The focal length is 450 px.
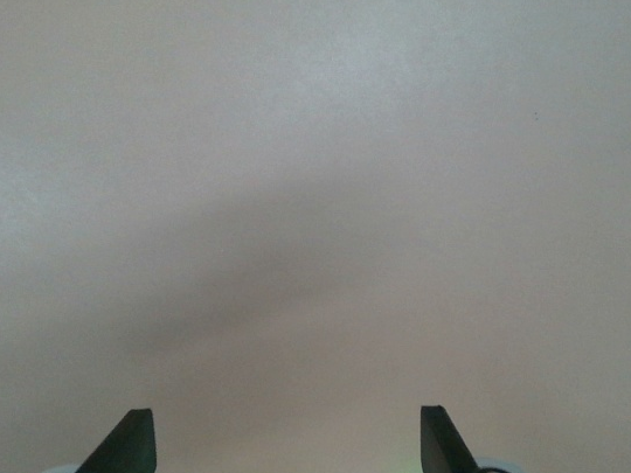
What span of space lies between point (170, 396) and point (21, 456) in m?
0.244

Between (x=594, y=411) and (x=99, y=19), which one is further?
(x=594, y=411)

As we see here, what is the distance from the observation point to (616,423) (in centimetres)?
65.5

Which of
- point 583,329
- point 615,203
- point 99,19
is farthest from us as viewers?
point 583,329

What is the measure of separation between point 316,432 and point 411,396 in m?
0.149

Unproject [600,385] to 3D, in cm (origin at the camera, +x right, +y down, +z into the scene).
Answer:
(41.2, 21.7, 64.0)

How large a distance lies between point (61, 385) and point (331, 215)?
1.469ft

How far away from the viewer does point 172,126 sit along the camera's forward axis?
55.6cm

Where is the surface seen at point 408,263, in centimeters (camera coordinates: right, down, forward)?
(12.3, 3.6, 59.7)

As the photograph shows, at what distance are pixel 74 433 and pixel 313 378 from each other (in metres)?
0.358

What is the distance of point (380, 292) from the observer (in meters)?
0.604

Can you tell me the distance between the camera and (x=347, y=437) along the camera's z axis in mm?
652

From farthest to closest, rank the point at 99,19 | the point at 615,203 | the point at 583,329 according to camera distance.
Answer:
1. the point at 583,329
2. the point at 615,203
3. the point at 99,19

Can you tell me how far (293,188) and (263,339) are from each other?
0.688ft

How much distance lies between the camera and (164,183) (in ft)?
1.870

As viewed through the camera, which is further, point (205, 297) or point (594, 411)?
point (594, 411)

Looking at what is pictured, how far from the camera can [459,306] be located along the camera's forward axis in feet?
2.004

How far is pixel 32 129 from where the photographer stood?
553 millimetres

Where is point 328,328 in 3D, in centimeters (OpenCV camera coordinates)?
(1.8, 12.6, 61.4)

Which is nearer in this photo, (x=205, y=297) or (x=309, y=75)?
(x=309, y=75)

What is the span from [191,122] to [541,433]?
2.168ft

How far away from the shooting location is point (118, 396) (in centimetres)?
63.2

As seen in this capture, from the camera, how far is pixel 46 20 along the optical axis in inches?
20.76
